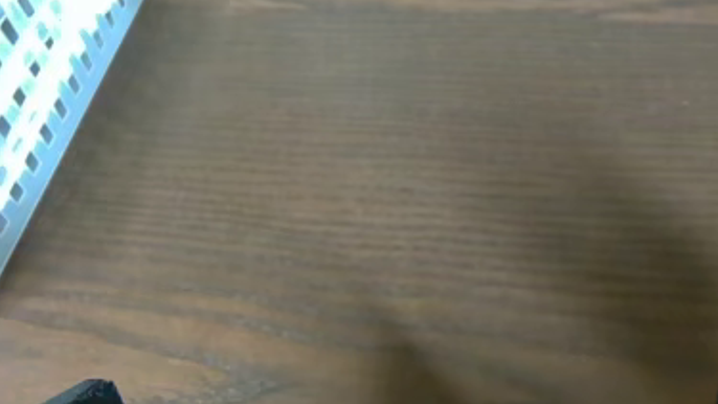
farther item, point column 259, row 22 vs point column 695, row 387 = point column 259, row 22
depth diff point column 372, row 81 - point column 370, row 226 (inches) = 1.6
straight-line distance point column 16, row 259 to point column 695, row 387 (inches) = 9.6
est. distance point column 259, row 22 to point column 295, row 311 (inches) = 6.0
